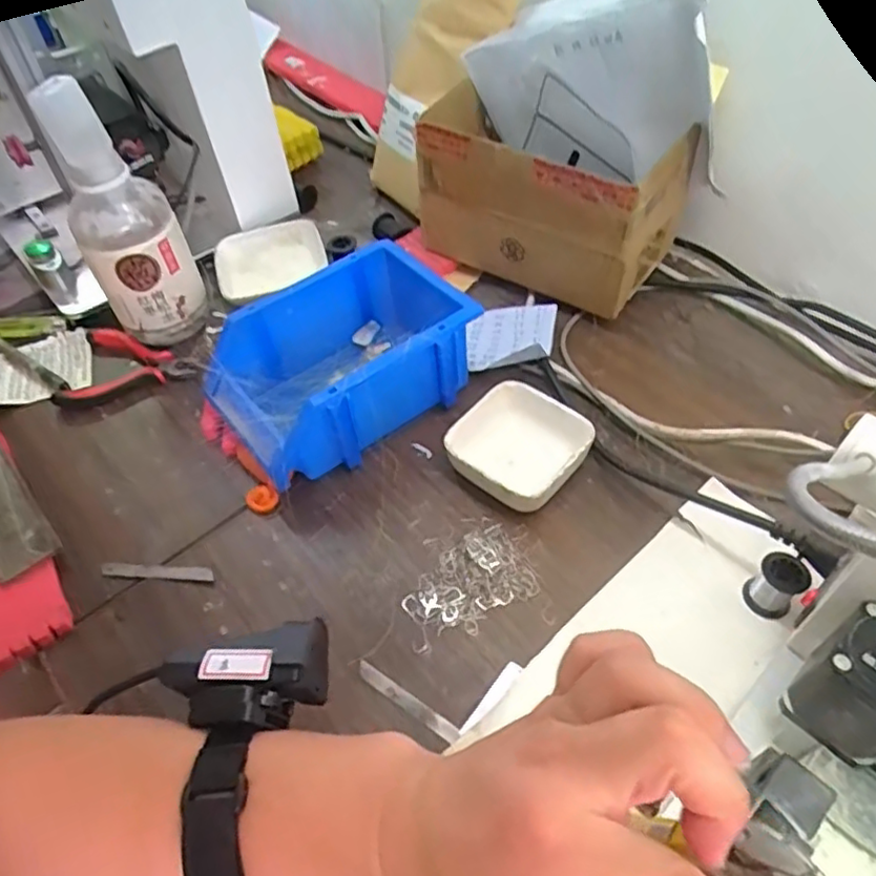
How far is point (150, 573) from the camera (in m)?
0.441
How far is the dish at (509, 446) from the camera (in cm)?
47.5
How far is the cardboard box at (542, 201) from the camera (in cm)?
57.7
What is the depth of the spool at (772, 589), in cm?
39.5
